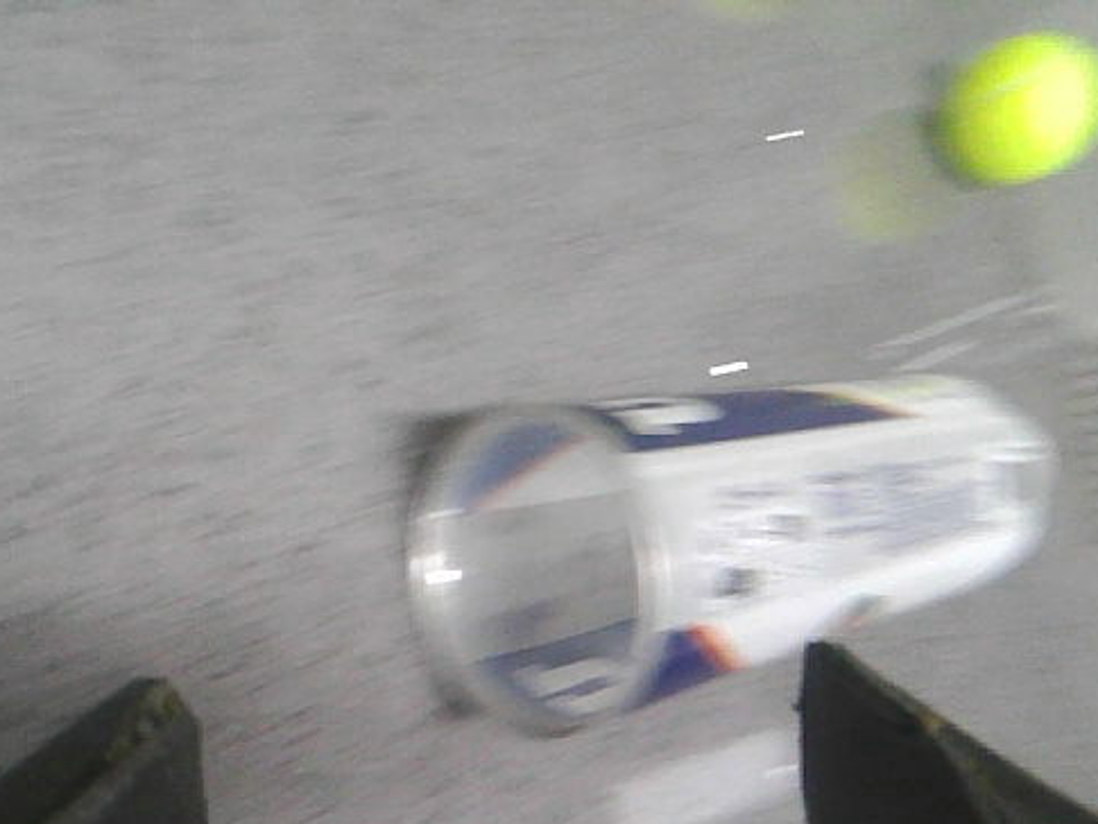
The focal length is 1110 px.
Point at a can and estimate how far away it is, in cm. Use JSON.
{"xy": [666, 560], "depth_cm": 22.9}
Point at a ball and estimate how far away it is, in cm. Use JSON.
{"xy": [1028, 107], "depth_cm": 49.9}
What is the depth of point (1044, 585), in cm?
48.5
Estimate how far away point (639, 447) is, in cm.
23.9
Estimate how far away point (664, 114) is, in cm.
39.6
